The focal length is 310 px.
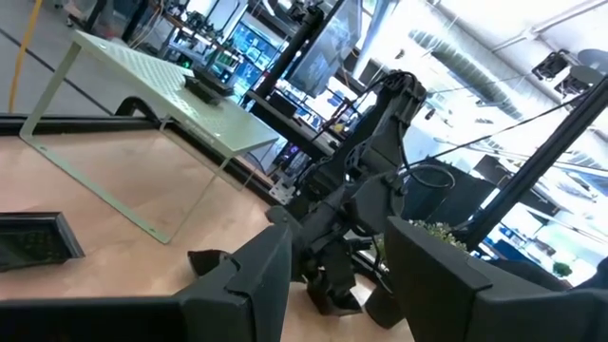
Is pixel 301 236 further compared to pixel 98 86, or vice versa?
pixel 98 86

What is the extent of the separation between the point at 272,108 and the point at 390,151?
75.9cm

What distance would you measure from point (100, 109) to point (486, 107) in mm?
4624

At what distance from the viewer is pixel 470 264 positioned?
0.069 meters

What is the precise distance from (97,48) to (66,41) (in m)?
3.920

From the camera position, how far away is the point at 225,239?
0.484 meters

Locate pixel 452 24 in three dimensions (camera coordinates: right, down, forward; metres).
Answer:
(1.858, -1.904, 3.873)

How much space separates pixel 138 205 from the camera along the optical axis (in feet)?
1.360

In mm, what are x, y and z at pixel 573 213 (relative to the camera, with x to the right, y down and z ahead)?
(3538, 519, 4032)

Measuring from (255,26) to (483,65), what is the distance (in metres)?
3.118

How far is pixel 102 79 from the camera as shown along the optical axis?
3.058 meters

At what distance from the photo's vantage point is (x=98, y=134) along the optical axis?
49.7 centimetres

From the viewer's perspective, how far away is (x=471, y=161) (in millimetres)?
4378

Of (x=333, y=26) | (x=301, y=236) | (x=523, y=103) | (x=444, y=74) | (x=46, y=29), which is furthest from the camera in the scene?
(x=444, y=74)

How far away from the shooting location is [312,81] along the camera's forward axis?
129.9 cm

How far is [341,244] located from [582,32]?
3.863 meters

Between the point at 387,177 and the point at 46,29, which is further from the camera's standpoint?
the point at 46,29

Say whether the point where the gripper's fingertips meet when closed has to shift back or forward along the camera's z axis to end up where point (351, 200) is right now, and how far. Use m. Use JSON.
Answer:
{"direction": "forward", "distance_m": 0.248}

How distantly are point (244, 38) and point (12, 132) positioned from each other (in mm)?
4511

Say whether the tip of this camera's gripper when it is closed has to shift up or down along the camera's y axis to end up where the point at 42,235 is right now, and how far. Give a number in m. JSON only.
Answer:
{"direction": "down", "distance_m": 0.036}

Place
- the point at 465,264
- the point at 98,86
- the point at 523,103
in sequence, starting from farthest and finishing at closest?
the point at 523,103 > the point at 98,86 > the point at 465,264

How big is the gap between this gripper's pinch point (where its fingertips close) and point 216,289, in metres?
0.057

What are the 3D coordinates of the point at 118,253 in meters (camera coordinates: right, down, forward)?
(-0.202, 0.085, 0.328)

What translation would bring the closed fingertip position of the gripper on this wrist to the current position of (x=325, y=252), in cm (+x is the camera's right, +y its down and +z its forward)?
(1.5, 8.4, 29.5)

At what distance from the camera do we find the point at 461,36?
388.2cm

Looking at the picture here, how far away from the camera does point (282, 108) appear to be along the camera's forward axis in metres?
1.170

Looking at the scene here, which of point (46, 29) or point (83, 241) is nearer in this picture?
point (83, 241)
